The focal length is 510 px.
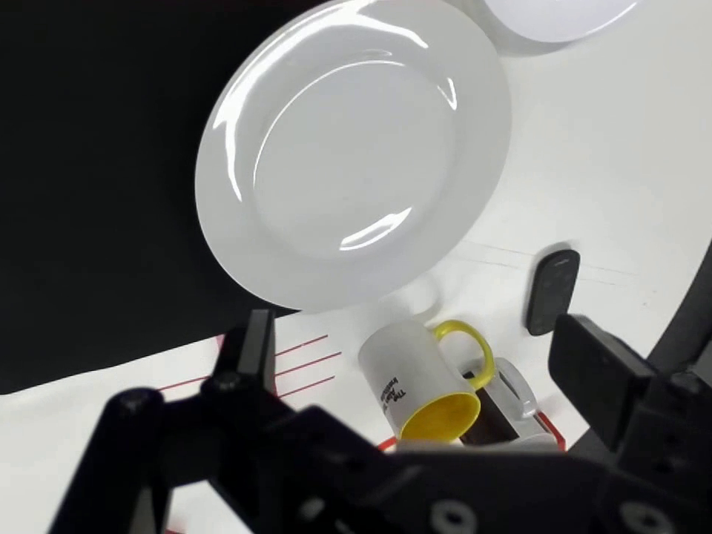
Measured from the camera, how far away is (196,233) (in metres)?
0.36

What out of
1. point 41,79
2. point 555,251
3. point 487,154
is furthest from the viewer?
point 555,251

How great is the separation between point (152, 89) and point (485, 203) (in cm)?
27.1

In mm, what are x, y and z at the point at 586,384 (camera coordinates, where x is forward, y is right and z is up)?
(151, 65, -33)

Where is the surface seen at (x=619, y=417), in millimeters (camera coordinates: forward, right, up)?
(132, 65, -37)

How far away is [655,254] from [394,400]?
14.19 inches

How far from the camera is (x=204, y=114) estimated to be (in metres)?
0.32

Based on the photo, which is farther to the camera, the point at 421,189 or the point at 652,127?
the point at 652,127

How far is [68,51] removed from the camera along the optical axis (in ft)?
0.89

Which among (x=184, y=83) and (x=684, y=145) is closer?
(x=184, y=83)

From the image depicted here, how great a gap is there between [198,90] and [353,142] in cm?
11.4

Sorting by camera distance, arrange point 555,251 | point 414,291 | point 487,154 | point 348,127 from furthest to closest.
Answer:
point 555,251
point 414,291
point 487,154
point 348,127

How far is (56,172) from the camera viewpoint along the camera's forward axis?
0.998 feet

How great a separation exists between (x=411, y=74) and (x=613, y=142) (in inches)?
8.98

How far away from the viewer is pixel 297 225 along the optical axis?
0.39m

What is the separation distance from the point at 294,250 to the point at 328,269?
3.6 cm

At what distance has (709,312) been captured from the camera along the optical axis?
2.25m

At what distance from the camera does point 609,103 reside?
0.45 m

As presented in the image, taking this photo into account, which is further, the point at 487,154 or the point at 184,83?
the point at 487,154

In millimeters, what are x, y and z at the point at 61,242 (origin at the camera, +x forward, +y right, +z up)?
(330, -201, 17)

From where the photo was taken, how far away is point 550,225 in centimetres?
51.0

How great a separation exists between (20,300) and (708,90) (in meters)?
0.60

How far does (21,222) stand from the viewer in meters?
0.31
